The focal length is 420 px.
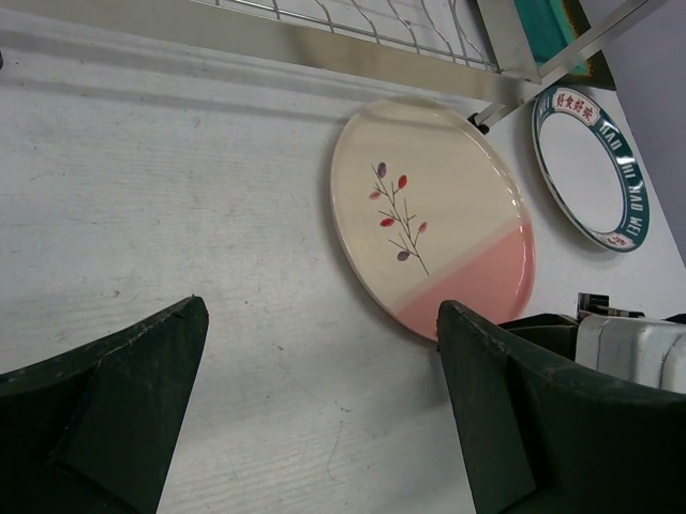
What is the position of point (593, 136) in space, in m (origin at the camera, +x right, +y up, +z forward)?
(0.314, 0.152, 0.507)

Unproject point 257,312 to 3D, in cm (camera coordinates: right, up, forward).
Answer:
(-4.6, -3.1, 25.3)

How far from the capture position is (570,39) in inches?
21.41

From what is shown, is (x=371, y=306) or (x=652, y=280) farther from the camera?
(x=652, y=280)

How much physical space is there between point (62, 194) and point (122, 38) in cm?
11.2

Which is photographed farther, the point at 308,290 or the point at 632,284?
the point at 632,284

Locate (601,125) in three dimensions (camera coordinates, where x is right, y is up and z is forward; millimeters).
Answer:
(326, 165, 508)

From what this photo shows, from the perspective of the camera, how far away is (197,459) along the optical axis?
0.706ft

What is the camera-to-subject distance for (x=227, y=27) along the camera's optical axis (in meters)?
0.217

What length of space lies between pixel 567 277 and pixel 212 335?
0.349 m

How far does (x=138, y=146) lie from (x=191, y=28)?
0.074 metres

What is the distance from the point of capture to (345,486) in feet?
0.816

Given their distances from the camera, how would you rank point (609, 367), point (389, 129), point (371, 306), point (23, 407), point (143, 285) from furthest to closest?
point (389, 129) > point (371, 306) > point (143, 285) > point (609, 367) > point (23, 407)

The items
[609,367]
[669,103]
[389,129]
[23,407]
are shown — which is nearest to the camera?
[23,407]

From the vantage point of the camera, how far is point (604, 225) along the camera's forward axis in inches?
18.27

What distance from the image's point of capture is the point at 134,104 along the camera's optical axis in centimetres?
25.1

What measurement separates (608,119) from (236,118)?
1.527ft

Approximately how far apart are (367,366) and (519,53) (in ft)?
0.951

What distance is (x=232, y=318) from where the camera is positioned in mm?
244

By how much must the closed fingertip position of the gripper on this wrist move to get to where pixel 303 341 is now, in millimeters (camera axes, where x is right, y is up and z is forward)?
(-14, -33, 112)

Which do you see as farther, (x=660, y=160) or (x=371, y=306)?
(x=660, y=160)

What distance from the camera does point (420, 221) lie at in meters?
0.338

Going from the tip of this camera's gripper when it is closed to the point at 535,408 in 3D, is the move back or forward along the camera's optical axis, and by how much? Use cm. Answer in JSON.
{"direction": "back", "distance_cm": 7.4}

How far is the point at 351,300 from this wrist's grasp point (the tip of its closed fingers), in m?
0.138

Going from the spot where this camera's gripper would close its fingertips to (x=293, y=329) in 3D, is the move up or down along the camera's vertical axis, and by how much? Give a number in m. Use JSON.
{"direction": "down", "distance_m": 0.025}

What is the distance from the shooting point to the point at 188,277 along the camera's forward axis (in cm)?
23.8

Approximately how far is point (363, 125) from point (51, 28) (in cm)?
21.2
